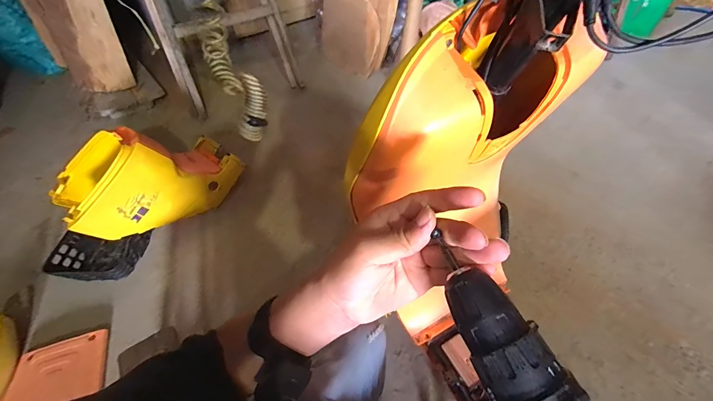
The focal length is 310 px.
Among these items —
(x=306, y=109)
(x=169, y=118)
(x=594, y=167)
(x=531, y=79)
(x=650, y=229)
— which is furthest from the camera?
(x=306, y=109)

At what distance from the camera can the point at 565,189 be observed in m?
1.308

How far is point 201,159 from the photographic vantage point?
1180 mm

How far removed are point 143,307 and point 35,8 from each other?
1.625 metres

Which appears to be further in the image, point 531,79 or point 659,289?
point 659,289

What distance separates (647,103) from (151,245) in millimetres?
2643

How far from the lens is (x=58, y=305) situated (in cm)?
101.4

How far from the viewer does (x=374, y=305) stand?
26.1 centimetres

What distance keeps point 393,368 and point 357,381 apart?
1.200 ft

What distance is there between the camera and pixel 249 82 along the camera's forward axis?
0.878 ft

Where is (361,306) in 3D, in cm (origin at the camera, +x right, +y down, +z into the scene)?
(0.4, 8.8, 26.0)

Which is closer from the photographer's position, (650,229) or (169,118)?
(650,229)

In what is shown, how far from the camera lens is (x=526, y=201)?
125.9cm

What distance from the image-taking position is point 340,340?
62.2cm

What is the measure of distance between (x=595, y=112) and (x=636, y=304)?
1196 mm

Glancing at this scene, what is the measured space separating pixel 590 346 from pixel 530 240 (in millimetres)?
368

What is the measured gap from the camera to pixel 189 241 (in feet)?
3.828

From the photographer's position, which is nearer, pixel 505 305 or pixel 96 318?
pixel 505 305

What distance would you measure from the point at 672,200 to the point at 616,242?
41.9 cm

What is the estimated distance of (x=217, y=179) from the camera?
4.037ft

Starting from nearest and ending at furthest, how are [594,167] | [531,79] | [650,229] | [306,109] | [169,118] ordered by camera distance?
[531,79], [650,229], [594,167], [169,118], [306,109]

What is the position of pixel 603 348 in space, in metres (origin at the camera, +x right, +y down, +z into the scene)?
(0.742, 0.444, 0.941)

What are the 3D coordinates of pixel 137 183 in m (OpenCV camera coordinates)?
(-0.699, -0.053, 0.998)
